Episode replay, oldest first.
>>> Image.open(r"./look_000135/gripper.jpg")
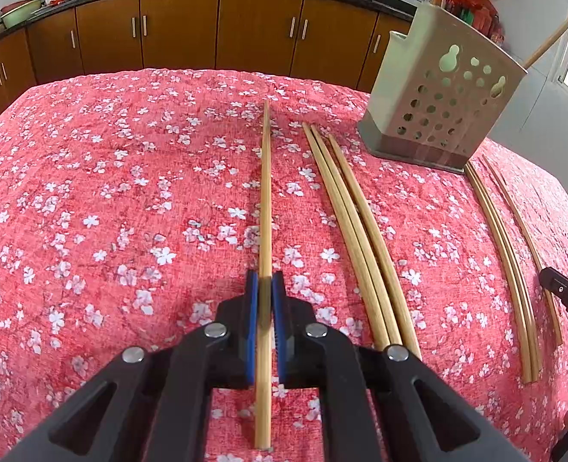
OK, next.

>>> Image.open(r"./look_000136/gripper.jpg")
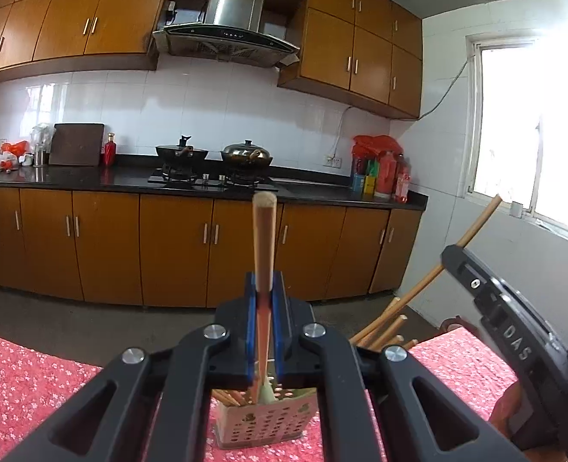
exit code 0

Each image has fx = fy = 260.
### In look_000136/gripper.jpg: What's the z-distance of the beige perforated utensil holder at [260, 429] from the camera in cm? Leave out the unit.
26.9

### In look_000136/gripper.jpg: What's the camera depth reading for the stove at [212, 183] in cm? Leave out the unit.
135.3

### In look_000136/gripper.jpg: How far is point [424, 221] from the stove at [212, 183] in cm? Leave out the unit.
155.6

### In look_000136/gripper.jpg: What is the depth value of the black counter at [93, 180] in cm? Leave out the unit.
107.5

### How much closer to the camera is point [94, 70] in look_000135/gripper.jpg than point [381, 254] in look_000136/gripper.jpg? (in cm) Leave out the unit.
88.8

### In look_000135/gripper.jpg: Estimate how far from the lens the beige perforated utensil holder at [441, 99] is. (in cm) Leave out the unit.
16.7

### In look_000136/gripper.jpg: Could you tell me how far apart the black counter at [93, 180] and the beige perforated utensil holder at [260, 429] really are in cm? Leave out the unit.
134.1

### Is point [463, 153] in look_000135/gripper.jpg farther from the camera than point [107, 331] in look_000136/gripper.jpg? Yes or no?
no

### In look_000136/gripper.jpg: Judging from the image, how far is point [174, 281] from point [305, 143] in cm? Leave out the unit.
135.2

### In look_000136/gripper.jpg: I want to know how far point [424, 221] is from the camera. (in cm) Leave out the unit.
183.1

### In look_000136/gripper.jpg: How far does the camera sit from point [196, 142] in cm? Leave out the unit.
164.8

